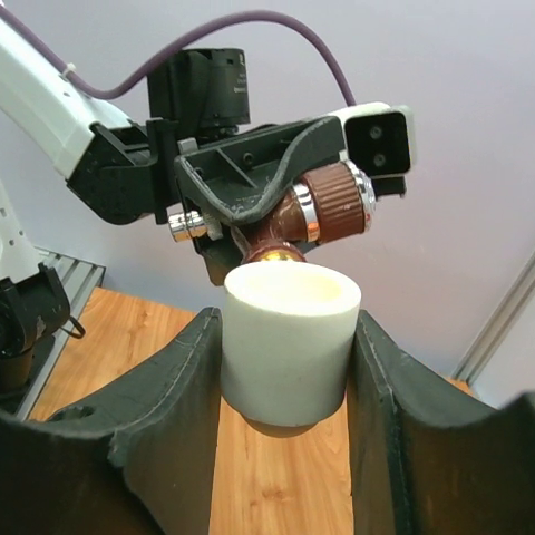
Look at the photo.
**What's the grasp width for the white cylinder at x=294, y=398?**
3.0 cm

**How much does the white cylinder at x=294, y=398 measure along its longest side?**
4.2 cm

